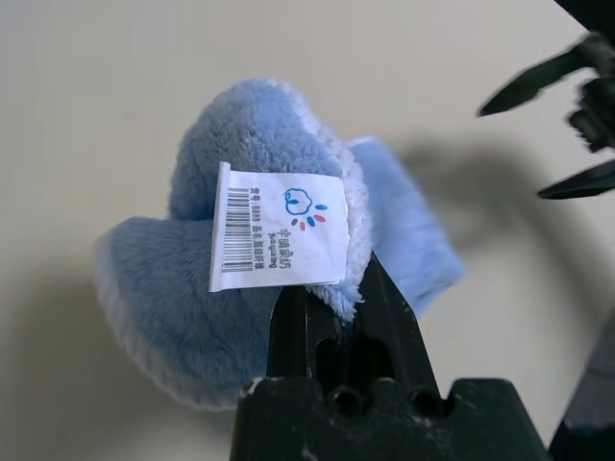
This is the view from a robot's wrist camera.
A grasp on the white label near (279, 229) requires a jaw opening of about 37mm.
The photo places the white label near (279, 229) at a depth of 104mm.
